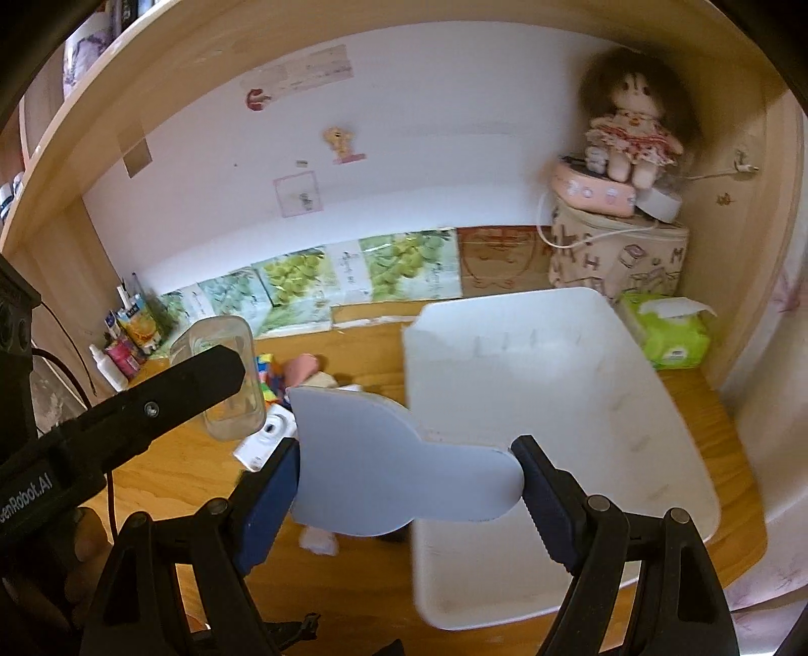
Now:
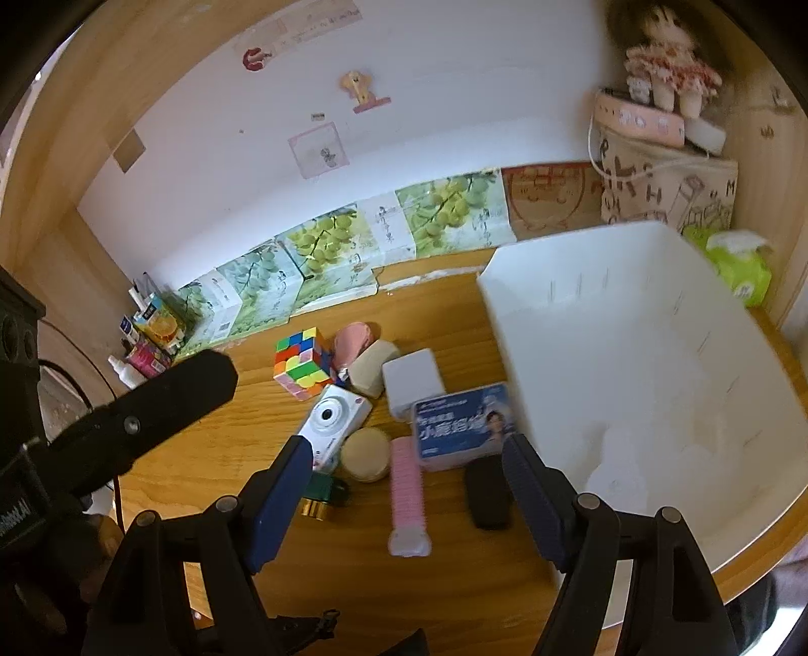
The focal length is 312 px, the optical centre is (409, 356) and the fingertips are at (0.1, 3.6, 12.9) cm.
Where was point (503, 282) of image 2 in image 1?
[430, 334]
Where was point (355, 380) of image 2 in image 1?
[295, 403]
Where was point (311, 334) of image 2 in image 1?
[266, 359]
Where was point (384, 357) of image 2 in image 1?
[323, 386]
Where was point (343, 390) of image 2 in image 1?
[285, 410]
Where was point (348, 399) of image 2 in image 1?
[288, 418]
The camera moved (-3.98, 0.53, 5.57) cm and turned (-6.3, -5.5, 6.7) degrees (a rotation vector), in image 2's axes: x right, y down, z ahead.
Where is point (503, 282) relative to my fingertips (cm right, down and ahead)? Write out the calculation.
Same point in image 1: (430, 334)
Lens distortion: too large to triangulate
Depth by eye ~ 30.7 cm
Right of the camera ~ 9.8 cm
Down from the camera ~ -7.7 cm
Offset = (right, down, depth) - fingertips = (9.8, -7.7, 30.7) - (0.1, 3.6, 12.9) = (9.7, -11.3, 17.8) cm
Between the fingers? no
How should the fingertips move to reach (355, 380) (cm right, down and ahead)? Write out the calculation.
Same point in image 1: (295, 403)
Lens distortion: too large to triangulate
Depth by eye ~ 31.8 cm
Right of the camera = (x - centre x) * depth / focal length = (355 - 409) * 31.8 / 312 = -5.5 cm
Down from the camera = (y - centre y) * depth / focal length = (380 - 356) * 31.8 / 312 = 2.4 cm
Offset = (right, down, depth) - fingertips = (-5.5, 2.4, 31.8) - (0.1, 3.6, 12.9) = (-5.6, -1.2, 18.9) cm
Between the fingers? no
